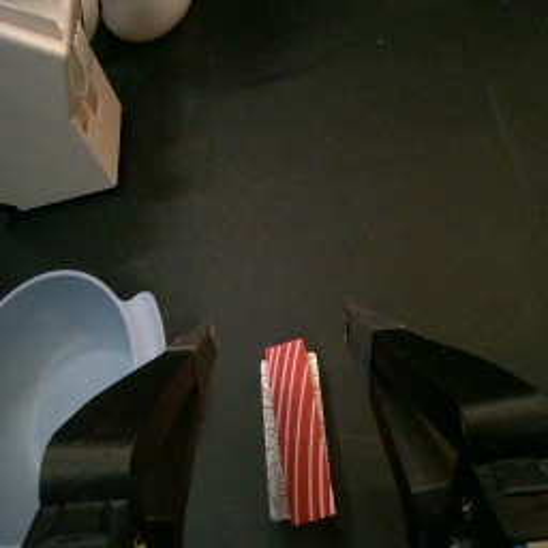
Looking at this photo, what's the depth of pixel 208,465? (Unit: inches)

8.1 in

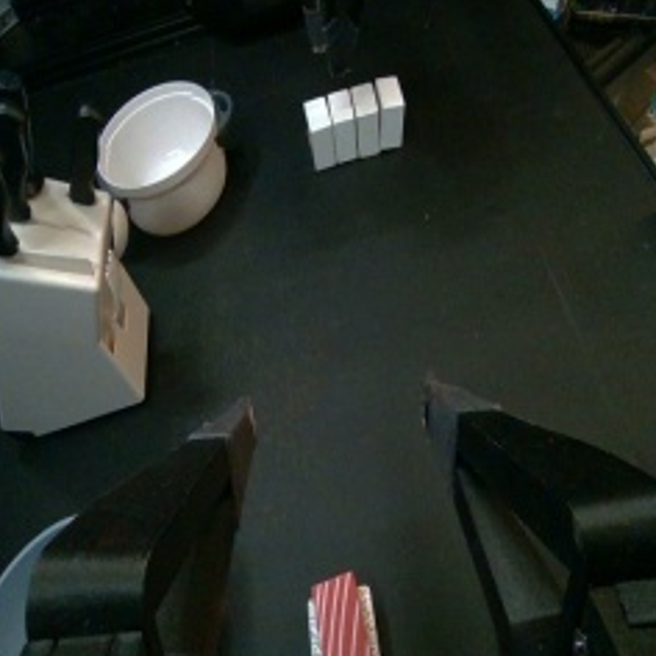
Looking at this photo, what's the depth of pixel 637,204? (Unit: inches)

12.6 in

